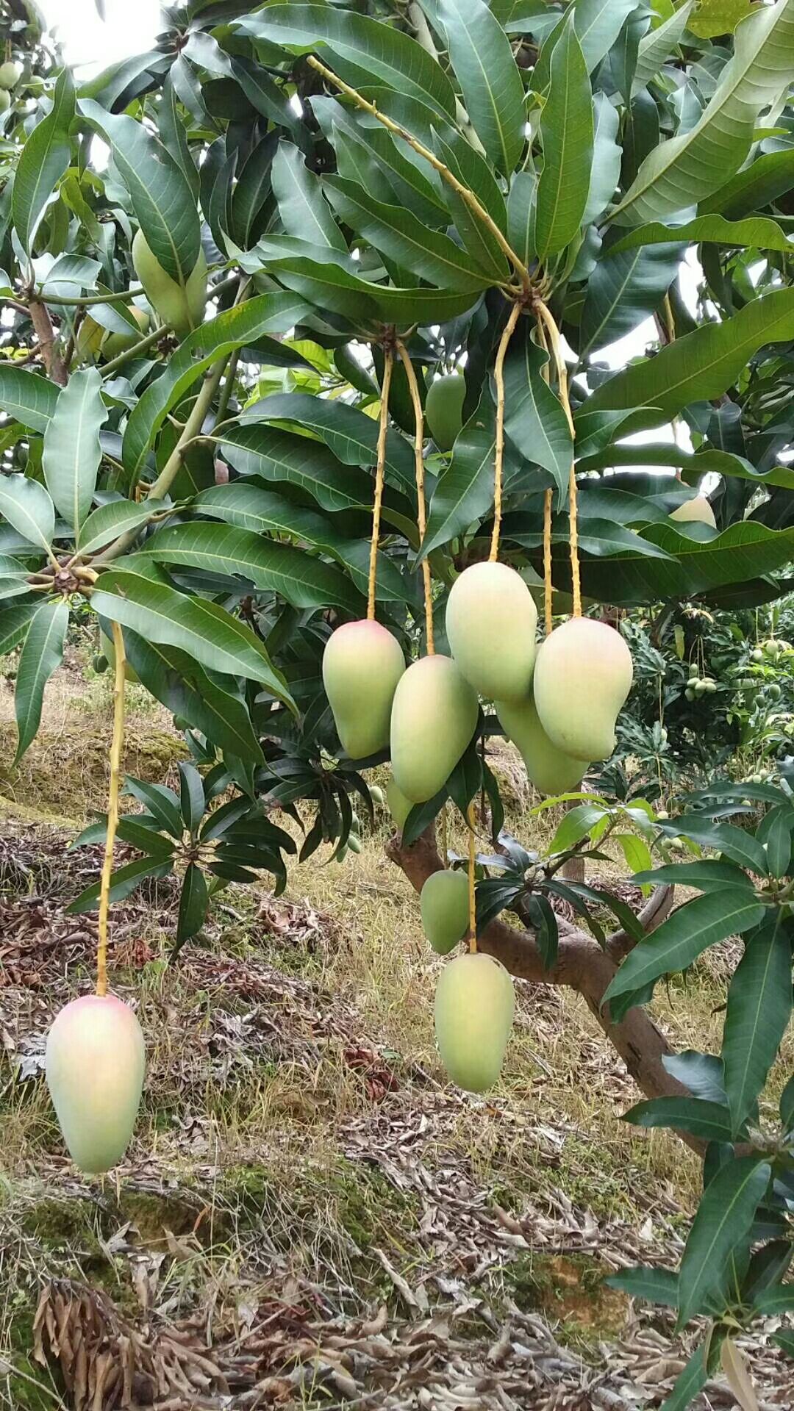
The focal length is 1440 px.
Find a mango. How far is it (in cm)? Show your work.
Location: (95, 1078)
Edges: (95, 995), (95, 1174)
Size in the image = 1174 − 995 = 179 px
Real size ≈ 12.5 cm
Depth = focal length × real size ÷ size in the image = 1440 × 12.5 ÷ 179 = 100.6 cm
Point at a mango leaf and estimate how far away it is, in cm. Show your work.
Location: (564, 148)
Edges: (556, 253), (573, 21)
Size in the image = √((573 − 556)² + (253 − 21)²) = 233 px
Real size ≈ 15.8 cm
Depth = focal length × real size ÷ size in the image = 1440 × 15.8 ÷ 233 = 97.6 cm
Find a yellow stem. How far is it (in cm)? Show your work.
Location: (110, 806)
Edges: (99, 992), (116, 622)
Size in the image = √((116 − 99)² + (992 − 622)²) = 370 px
Real size ≈ 25.8 cm
Depth = focal length × real size ÷ size in the image = 1440 × 25.8 ÷ 370 = 100.4 cm
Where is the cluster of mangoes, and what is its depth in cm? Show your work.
Location: (441, 728)
Edges: (458, 1078), (487, 564)
Size in the image = √((487 − 458)² + (1078 − 564)²) = 515 px
Real size ≈ 35.7 cm
Depth = focal length × real size ÷ size in the image = 1440 × 35.7 ÷ 515 = 99.8 cm
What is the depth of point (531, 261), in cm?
106.0
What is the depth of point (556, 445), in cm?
100.3
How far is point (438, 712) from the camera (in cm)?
99.3
